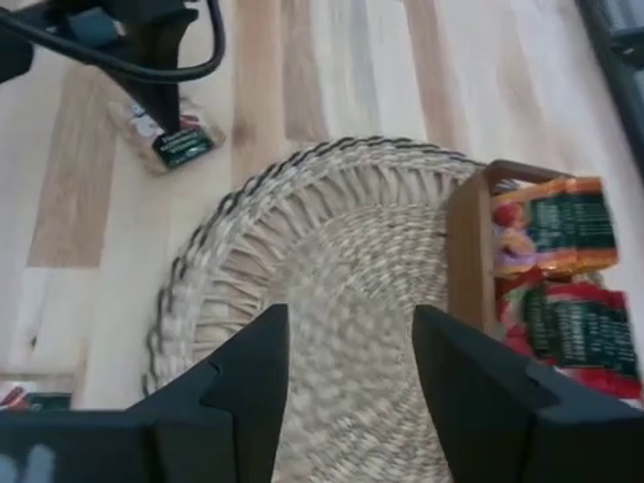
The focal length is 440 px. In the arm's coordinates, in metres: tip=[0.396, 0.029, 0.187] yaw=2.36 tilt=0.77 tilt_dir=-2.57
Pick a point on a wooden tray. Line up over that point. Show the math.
Wooden tray: at (467, 222)
Spot straight below the gripper: (264, 381)
Offset right in the picture ~ 0.143 m
Offset up in the picture ~ 0.115 m
Picture right, in the arm's axes = (cos(yaw), sin(yaw)) = (cos(2.36), sin(2.36)) = (-0.710, 0.704)
Picture up, in the arm's axes = (-sin(yaw), cos(yaw)) = (-0.704, -0.710)
Move = offset right * picture right + offset up * picture up = 0.143 * (-0.710, 0.704) + 0.115 * (-0.704, -0.710) = (-0.182, 0.019) m
New position = tip + move = (0.396, 0.029) + (-0.182, 0.019) = (0.214, 0.048) m
Distance to move = sqrt((-0.182)**2 + 0.019**2) = 0.183 m
Lined up before moving (within 0.02 m)? 0.183 >= 0.02, so no
